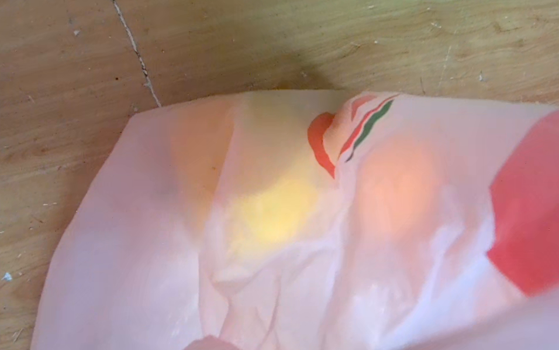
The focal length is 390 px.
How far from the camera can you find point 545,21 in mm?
311

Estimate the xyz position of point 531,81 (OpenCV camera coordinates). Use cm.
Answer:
(19.1, -6.7, 30.2)

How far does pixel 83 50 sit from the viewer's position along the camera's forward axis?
225 millimetres

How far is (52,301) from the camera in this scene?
0.204 meters

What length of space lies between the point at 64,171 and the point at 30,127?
0.029 metres

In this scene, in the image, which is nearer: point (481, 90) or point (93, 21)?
point (93, 21)

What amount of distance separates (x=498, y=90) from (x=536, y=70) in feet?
0.131

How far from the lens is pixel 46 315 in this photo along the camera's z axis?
0.203 m

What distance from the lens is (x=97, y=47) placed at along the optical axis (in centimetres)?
22.7

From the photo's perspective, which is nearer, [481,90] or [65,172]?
[65,172]

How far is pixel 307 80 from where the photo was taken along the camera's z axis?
257mm

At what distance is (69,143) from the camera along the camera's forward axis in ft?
0.721

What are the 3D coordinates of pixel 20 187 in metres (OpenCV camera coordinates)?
(-0.141, 0.006, 0.212)

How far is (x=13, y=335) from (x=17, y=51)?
0.144 metres

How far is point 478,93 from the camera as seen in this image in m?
0.290

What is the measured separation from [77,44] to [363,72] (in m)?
0.180

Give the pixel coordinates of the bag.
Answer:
[307,306]
